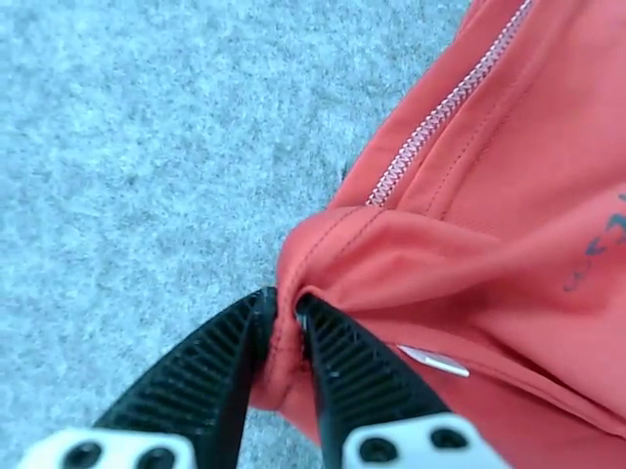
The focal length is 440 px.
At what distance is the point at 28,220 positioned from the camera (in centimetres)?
15.0

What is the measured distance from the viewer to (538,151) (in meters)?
0.151

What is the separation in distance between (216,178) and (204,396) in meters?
0.086

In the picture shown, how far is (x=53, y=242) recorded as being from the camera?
149mm

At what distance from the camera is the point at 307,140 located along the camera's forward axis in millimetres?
160

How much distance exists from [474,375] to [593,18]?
0.131 metres

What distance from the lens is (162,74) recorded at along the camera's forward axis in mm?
159

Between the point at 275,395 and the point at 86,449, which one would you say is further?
the point at 275,395

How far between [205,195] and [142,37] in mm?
62

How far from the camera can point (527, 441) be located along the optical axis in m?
0.142

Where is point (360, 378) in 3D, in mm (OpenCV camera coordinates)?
(12, 31, 92)

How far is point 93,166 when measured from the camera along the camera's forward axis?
15.3 cm

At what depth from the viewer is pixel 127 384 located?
0.149 meters

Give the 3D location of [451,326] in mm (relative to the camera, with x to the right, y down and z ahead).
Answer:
(48, 32, 144)

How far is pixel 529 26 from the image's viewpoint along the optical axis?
0.486ft

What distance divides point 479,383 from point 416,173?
7.0 centimetres

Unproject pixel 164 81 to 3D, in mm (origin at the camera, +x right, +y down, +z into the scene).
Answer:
(-48, -52, 158)

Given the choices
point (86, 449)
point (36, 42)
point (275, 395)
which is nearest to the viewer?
point (86, 449)

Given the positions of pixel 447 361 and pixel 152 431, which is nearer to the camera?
pixel 152 431

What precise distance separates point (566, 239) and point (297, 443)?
0.109m

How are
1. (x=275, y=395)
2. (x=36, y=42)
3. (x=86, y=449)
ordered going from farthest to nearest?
(x=36, y=42)
(x=275, y=395)
(x=86, y=449)

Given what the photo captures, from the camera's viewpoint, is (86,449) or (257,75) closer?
(86,449)

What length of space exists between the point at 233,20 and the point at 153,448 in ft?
0.477
